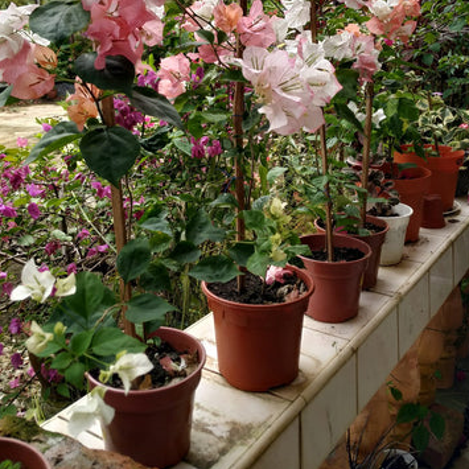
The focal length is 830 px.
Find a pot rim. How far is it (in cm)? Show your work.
Location: (167, 386)
Endpoints: (106, 394), (204, 346)
Apparent span = √((204 - 106)² + (394 - 346)²) = 109 px
True span ≈ 14.7 cm
Depth = focal length · true span / apparent span = 830 · 14.7 / 109 = 111.9 cm
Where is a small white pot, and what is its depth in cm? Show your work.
Location: (395, 234)
Endpoints: (387, 266), (403, 204)
Apparent span = √((403 - 387)² + (266 - 204)²) = 64 px
True span ≈ 15.1 cm
Depth = focal length · true span / apparent span = 830 · 15.1 / 64 = 195.8 cm
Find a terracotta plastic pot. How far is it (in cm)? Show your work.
Location: (155, 412)
Endpoints: (132, 457), (192, 336)
Apparent span = √((192 - 132)² + (457 - 336)²) = 135 px
True span ≈ 19.0 cm
Depth = focal length · true span / apparent span = 830 · 19.0 / 135 = 116.8 cm
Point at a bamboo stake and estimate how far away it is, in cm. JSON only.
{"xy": [103, 102], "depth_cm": 108.2}
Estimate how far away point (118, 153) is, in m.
0.995
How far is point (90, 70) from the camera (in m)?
0.973
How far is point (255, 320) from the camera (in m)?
1.339
